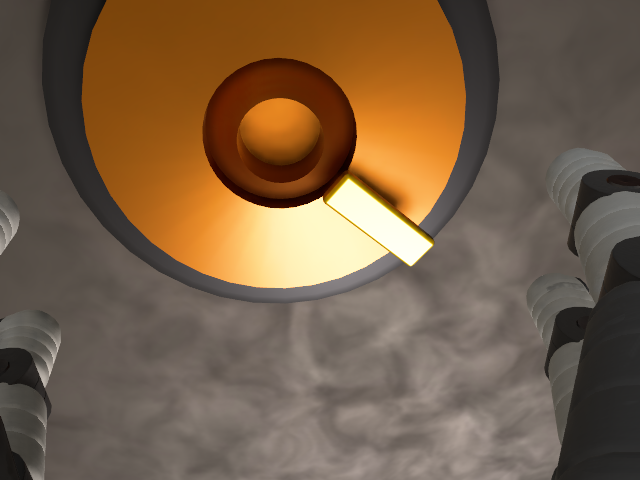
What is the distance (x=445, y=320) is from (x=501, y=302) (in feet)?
0.162

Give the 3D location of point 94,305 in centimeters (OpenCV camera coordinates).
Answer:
(-17.8, 5.2, 39.8)

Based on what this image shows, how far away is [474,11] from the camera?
0.301 m

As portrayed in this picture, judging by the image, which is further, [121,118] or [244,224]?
[244,224]

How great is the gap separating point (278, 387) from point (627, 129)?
1.140 feet

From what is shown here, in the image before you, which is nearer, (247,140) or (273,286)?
(247,140)

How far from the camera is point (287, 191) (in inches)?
12.47

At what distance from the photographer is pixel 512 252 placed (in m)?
0.407

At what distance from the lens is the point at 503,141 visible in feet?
1.183

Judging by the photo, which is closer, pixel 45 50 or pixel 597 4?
pixel 45 50

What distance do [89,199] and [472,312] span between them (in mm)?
313

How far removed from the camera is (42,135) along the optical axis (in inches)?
13.08

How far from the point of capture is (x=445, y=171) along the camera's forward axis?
12.95 inches

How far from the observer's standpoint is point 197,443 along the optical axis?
48.1 cm

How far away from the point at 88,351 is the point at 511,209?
36.0 centimetres

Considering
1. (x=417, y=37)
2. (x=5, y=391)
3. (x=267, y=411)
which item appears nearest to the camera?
(x=5, y=391)

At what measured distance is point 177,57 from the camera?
27.4cm

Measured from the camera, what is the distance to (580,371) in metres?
0.066

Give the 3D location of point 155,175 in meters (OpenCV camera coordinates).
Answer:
(-0.100, -0.039, 0.307)

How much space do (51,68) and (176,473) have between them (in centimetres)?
38.8

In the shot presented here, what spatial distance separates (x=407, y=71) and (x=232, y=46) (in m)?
0.099

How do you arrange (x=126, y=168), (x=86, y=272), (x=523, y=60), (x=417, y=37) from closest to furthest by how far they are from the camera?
1. (x=417, y=37)
2. (x=126, y=168)
3. (x=523, y=60)
4. (x=86, y=272)

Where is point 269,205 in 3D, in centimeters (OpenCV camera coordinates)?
(-3.2, -2.2, 31.9)
